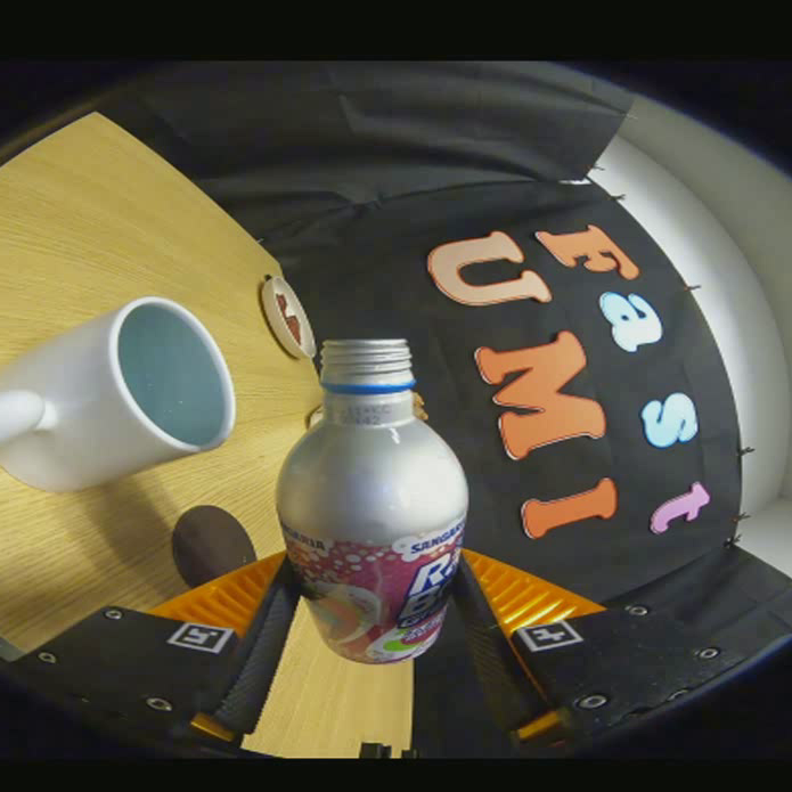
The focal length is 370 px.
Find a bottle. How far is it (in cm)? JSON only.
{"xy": [373, 513], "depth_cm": 10.0}
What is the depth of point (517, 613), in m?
0.09
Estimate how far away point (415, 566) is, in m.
0.11
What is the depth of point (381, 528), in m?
0.10
